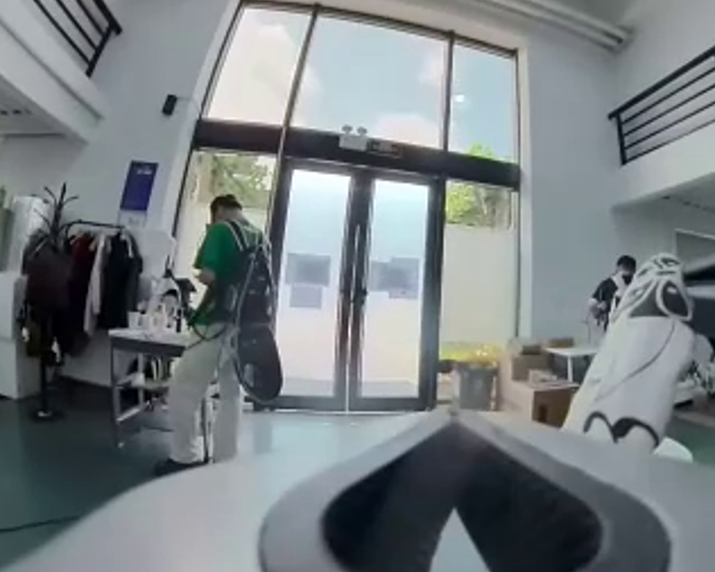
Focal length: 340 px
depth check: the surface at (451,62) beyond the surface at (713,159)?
Yes.
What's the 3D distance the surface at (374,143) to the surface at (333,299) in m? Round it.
Roughly 1.6 meters.
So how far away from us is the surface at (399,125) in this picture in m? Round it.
3.4 meters.
